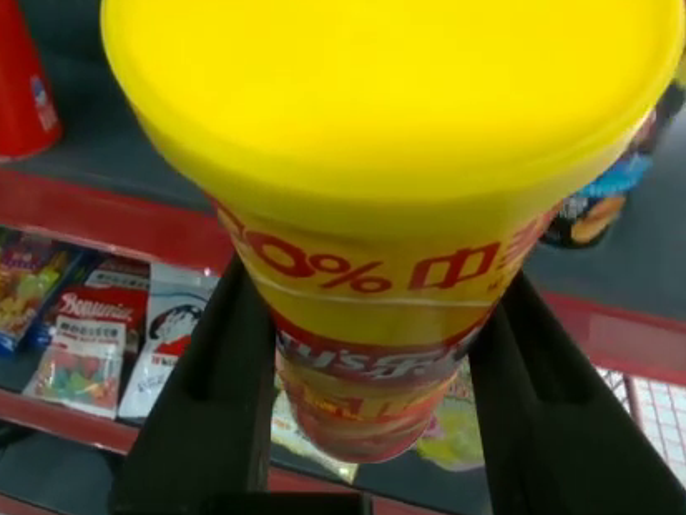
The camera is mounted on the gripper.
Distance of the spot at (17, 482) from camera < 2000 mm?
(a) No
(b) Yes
b
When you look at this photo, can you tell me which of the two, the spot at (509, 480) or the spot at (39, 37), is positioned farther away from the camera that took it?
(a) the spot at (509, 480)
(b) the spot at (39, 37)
b
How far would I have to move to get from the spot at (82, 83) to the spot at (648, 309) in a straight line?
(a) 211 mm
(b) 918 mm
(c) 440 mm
c
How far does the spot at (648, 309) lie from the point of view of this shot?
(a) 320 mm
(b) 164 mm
a
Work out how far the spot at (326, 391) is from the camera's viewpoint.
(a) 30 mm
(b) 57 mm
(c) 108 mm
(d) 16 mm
c
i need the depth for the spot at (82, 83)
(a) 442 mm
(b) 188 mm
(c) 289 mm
a
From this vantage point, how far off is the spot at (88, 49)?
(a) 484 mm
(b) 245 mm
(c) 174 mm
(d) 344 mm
a
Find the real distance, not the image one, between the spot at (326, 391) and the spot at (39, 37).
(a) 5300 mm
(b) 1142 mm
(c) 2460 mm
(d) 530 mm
d
